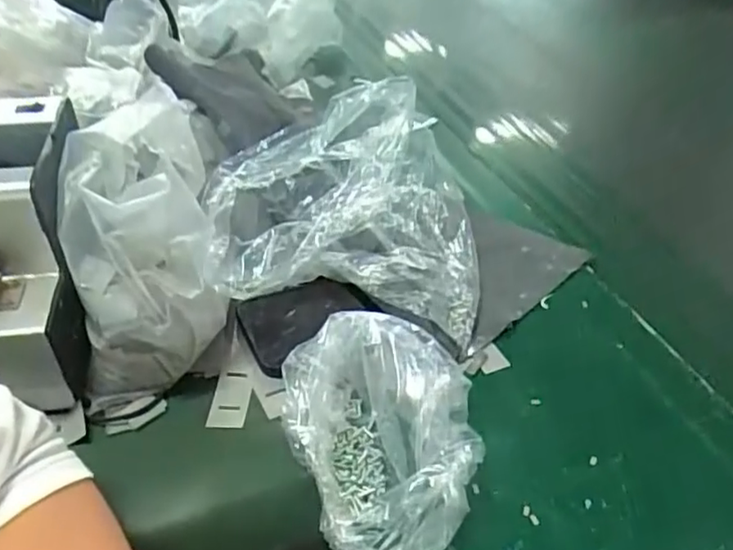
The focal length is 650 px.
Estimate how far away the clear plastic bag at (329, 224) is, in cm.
50.6
